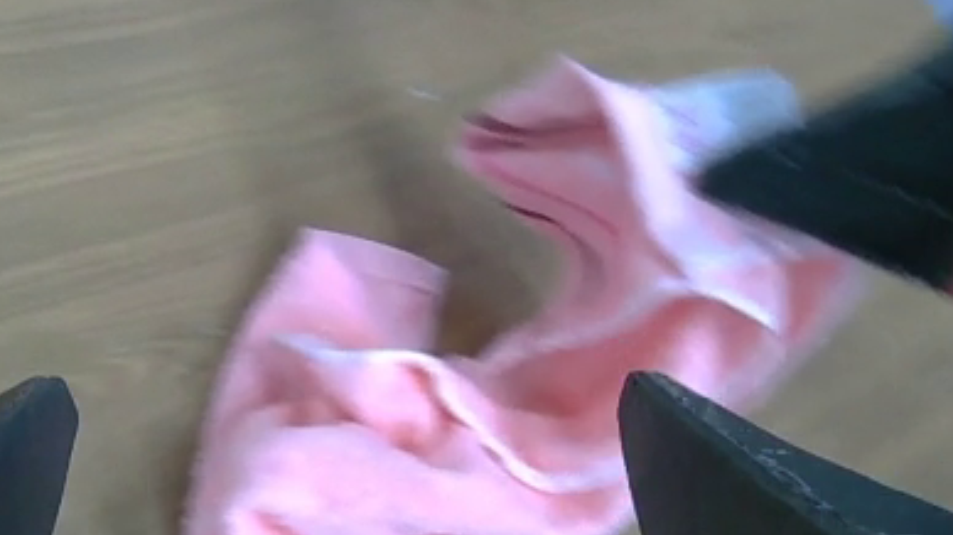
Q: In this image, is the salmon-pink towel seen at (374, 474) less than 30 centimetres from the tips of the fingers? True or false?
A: true
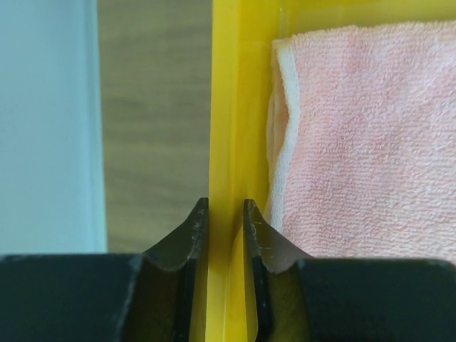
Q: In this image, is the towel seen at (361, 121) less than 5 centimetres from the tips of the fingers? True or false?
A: false
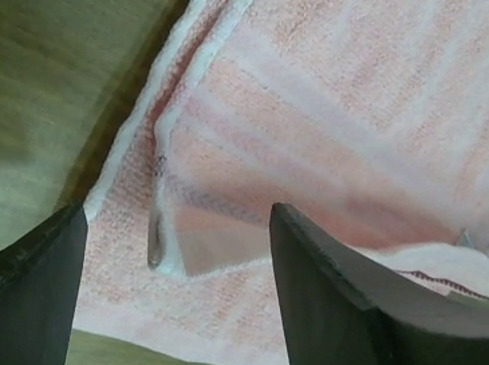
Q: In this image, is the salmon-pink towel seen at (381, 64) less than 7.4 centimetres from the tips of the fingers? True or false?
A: false
